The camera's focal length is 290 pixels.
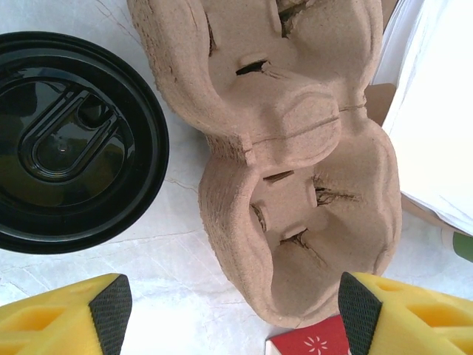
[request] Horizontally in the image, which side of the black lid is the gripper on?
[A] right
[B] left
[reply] A
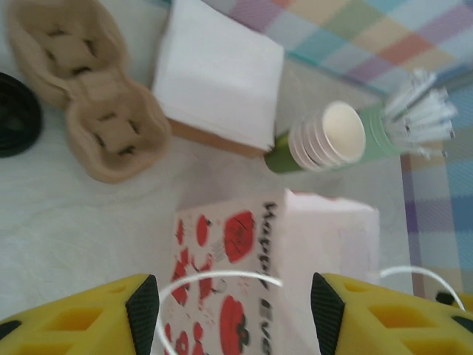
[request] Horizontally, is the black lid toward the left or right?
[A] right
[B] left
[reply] B
